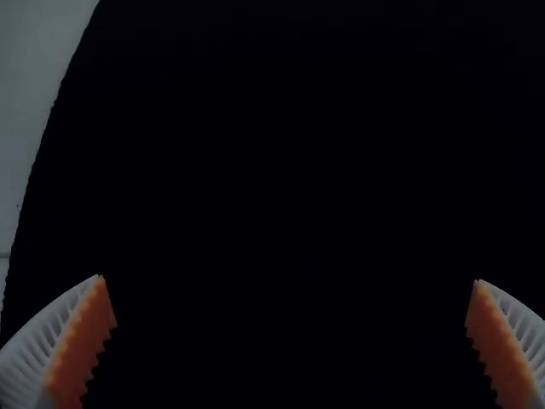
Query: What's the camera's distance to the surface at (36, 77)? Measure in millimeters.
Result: 364mm.
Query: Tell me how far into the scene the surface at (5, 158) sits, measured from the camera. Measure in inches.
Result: 11.9in.
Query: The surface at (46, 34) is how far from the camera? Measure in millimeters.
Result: 411mm.
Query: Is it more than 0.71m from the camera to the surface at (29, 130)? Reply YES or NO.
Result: NO.
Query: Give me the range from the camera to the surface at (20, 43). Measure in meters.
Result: 0.402m.
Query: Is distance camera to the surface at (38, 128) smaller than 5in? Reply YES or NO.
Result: NO.
